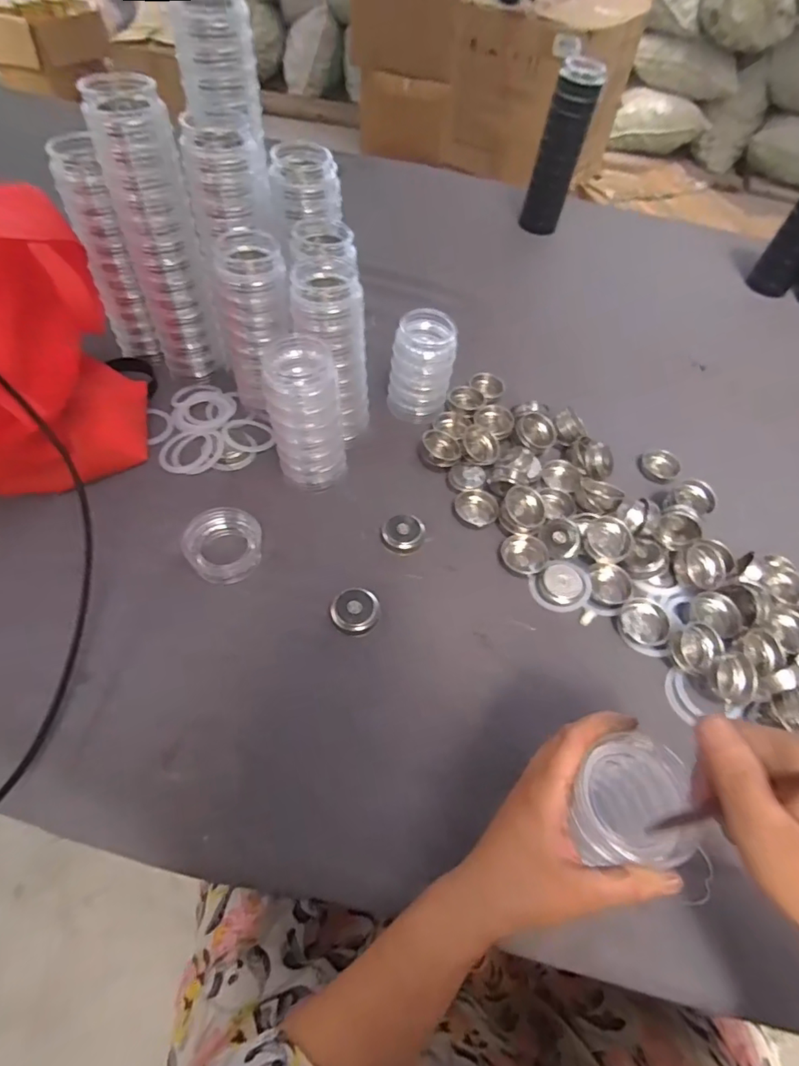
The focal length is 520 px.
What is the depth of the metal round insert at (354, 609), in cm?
47.3
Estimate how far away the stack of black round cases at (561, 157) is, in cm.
86.3
